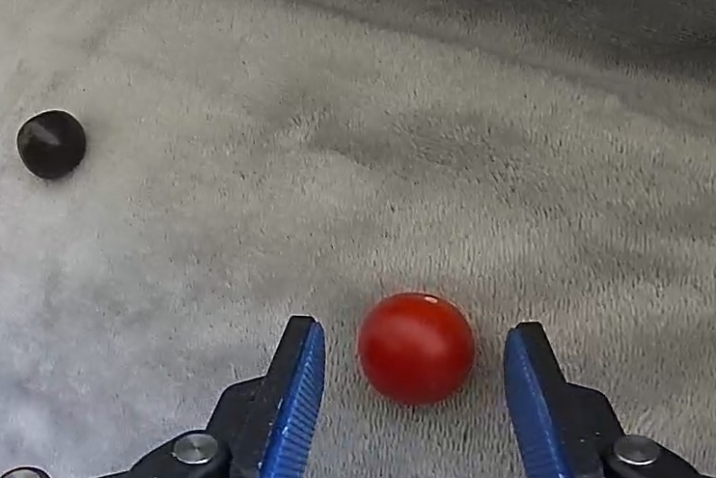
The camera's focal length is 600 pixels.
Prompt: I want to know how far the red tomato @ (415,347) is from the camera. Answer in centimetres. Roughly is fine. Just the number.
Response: 12

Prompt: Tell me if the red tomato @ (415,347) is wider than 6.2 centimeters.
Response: No

